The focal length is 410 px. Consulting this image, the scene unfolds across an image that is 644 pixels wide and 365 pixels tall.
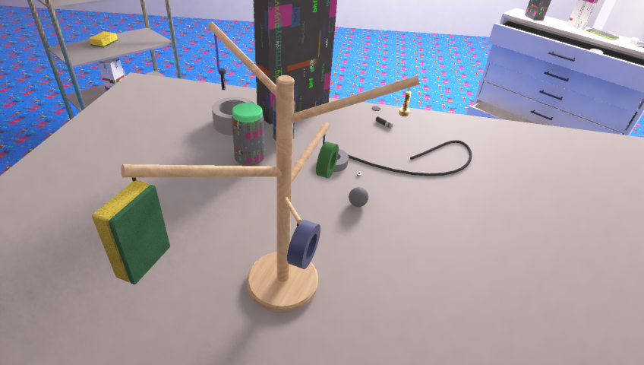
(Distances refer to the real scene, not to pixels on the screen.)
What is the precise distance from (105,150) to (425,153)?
73.9 centimetres

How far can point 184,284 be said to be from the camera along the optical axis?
0.654m

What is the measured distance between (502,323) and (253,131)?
576 mm

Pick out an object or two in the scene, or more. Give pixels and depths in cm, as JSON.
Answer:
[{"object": "ball", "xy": [358, 197], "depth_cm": 80.1}, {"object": "jar", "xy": [248, 134], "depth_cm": 85.3}]

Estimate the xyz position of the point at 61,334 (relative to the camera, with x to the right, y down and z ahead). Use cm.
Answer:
(-36.5, 21.4, 57.5)

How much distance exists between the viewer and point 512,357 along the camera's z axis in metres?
0.594

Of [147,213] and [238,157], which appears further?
[238,157]

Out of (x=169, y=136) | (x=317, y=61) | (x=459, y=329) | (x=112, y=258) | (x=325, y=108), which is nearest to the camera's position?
(x=112, y=258)

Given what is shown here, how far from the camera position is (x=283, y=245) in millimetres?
601

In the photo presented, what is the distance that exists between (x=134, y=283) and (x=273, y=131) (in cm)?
61.8

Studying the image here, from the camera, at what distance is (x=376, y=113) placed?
1.137 m

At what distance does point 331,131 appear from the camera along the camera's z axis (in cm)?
104.6

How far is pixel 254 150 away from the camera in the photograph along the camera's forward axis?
2.894 ft

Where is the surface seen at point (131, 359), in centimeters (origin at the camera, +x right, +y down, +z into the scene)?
(-25.8, 23.9, 55.5)

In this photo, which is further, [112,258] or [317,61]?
[317,61]

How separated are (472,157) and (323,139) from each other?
0.497 meters

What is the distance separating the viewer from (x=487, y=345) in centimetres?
60.6

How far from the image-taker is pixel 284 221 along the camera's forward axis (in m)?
0.571
